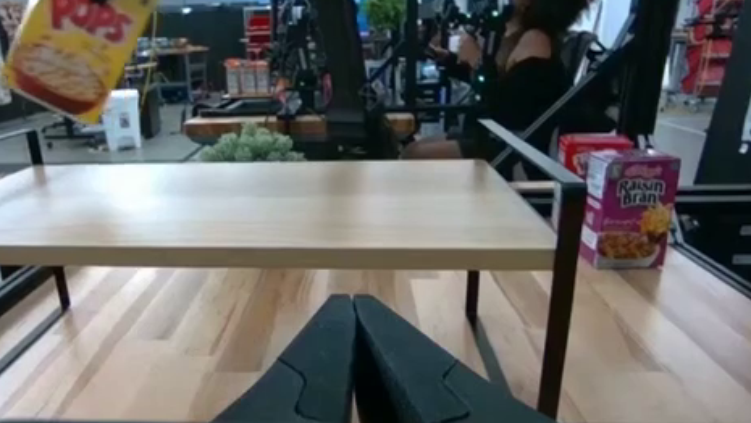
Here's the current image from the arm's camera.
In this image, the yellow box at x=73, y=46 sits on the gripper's left.
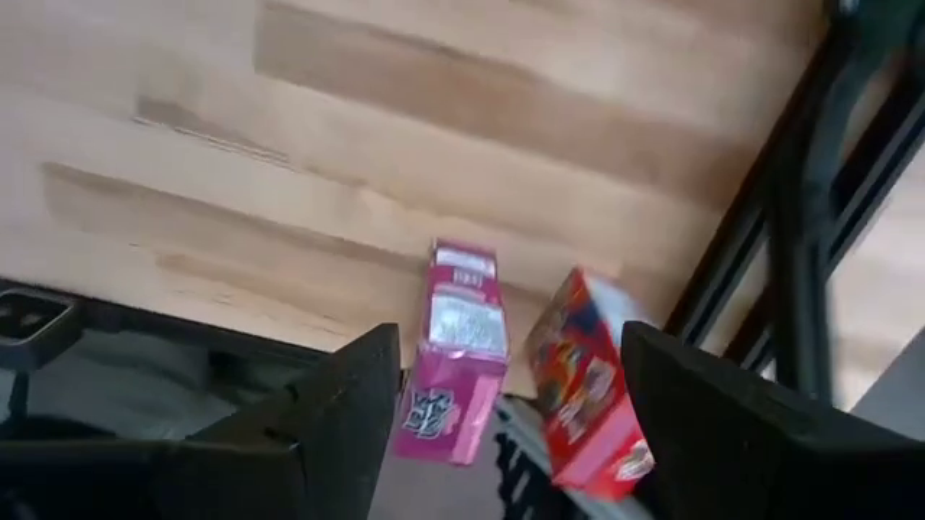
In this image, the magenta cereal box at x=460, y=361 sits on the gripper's left.
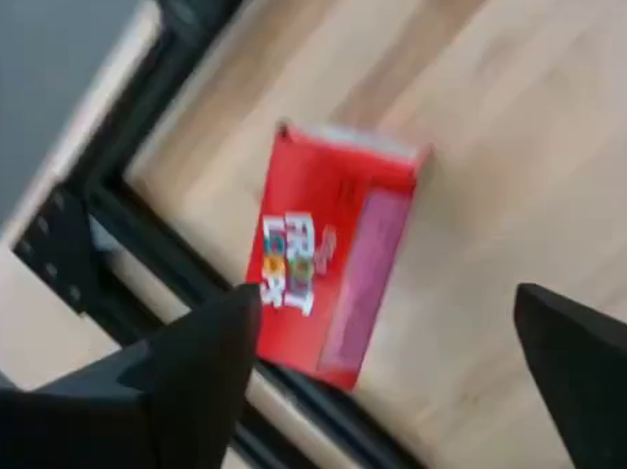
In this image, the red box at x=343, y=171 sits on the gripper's left.
